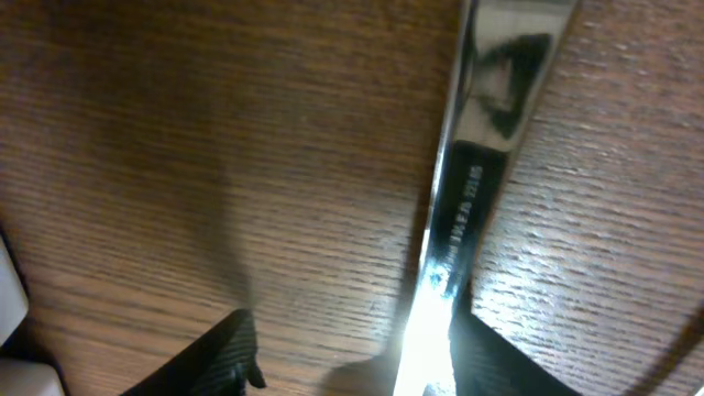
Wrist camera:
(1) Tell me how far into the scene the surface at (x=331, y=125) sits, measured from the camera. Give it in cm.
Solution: Approximately 7.7cm.
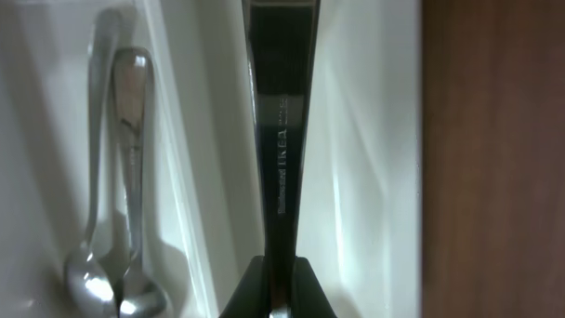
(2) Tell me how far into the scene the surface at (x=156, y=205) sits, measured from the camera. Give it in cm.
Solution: Approximately 18.4cm.
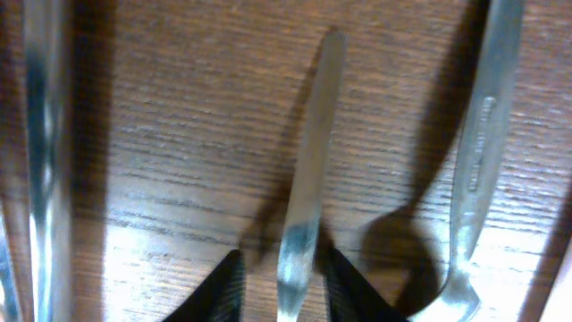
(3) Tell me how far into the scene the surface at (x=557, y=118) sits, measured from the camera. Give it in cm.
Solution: Approximately 7.9cm.
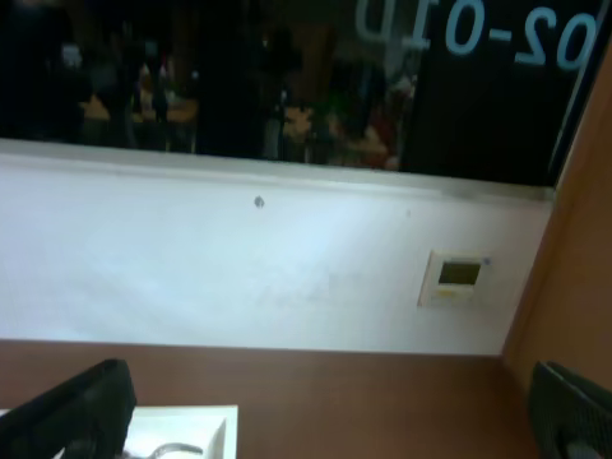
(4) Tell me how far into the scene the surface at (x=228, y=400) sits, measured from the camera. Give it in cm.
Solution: Approximately 75.2cm.
